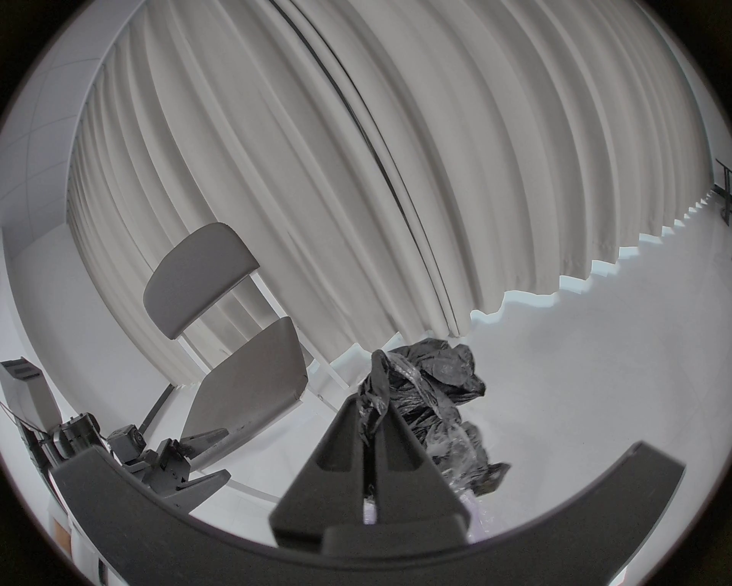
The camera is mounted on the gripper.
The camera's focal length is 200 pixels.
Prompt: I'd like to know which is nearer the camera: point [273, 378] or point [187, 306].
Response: point [273, 378]

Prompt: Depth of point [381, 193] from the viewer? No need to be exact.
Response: 504 mm

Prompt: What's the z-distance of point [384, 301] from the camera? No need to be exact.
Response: 762 mm

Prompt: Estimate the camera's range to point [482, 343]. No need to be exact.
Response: 652 mm

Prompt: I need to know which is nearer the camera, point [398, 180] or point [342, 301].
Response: point [398, 180]

